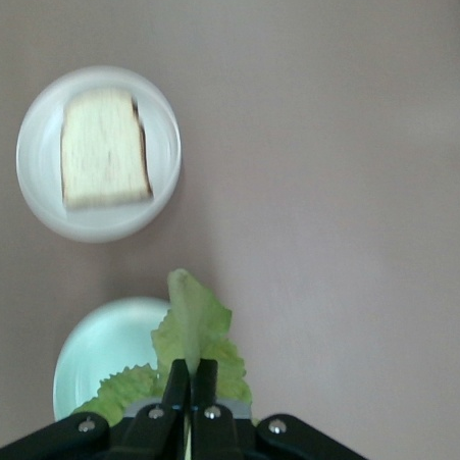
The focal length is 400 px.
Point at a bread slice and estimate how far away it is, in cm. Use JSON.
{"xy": [103, 137], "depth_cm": 47.8}
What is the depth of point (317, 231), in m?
0.467
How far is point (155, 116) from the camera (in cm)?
47.2
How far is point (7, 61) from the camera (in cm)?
50.4
